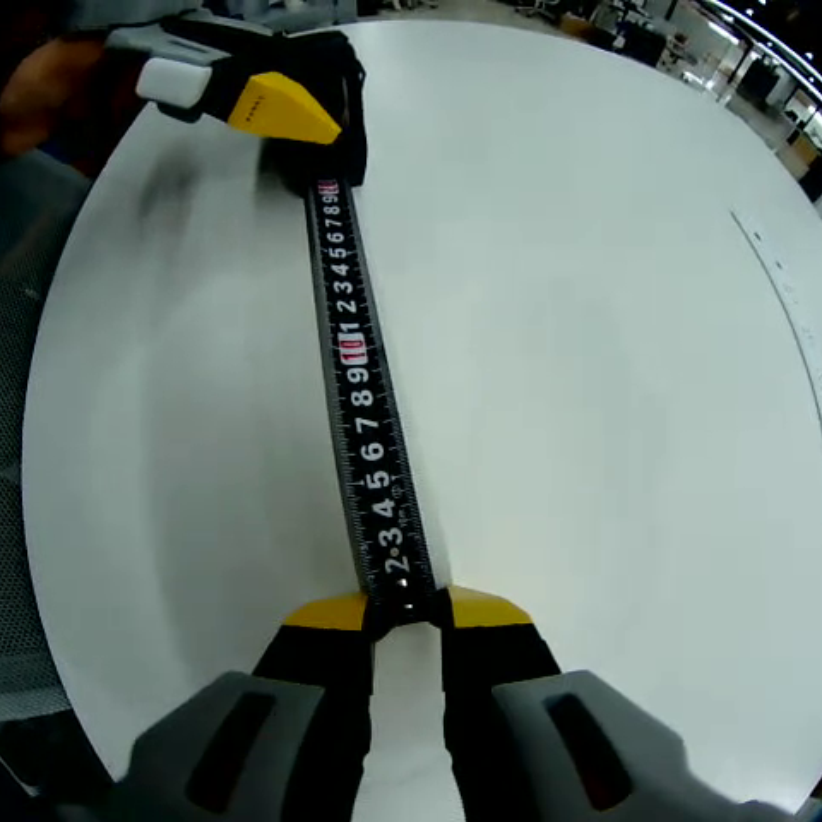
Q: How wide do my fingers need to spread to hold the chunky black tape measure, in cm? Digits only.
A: 2.1
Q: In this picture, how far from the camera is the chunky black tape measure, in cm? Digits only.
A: 11.6
